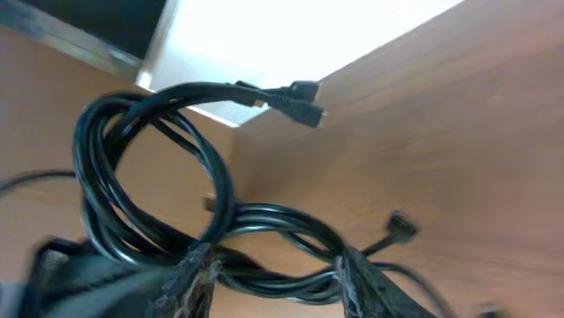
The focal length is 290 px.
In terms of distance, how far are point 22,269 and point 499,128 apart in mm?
1053

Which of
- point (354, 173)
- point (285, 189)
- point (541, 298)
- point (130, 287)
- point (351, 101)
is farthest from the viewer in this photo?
point (285, 189)

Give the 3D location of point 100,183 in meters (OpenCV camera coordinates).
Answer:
(-0.084, 0.012, 0.134)

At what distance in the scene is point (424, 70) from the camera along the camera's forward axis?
1.556 feet

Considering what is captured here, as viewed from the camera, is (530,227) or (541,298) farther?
(530,227)

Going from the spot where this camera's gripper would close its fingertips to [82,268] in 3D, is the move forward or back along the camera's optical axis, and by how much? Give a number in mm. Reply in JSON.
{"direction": "forward", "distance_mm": 64}

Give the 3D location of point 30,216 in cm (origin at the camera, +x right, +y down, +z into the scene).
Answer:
(-66.8, 15.9, 75.9)

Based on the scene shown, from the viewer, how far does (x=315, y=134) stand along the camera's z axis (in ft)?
2.219

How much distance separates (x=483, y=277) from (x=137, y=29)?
103.9cm

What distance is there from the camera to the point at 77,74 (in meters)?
0.890

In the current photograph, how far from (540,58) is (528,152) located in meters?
0.119

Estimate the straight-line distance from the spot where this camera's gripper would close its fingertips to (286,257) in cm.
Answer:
54.5

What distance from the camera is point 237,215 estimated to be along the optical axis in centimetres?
15.8

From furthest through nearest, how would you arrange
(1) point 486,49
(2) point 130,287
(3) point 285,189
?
1. (3) point 285,189
2. (1) point 486,49
3. (2) point 130,287

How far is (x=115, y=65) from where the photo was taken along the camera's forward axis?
973mm

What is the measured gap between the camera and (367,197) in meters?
0.483

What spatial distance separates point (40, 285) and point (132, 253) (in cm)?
6.9

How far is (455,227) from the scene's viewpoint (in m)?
0.353

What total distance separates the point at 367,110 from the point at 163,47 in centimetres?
55.7

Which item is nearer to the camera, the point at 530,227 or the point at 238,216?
the point at 238,216

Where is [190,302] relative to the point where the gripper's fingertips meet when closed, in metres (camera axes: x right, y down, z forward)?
(-0.022, 0.002, -0.022)

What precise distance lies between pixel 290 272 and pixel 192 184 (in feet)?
1.905

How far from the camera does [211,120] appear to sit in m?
1.123

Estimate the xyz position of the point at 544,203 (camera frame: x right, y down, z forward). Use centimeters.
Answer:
(27.1, 4.7, 29.0)

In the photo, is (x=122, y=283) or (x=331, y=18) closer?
(x=122, y=283)

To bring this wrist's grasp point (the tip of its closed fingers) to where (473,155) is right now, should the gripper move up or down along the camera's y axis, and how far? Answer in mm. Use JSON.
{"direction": "up", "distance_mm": 38}

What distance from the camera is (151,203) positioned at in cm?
95.0
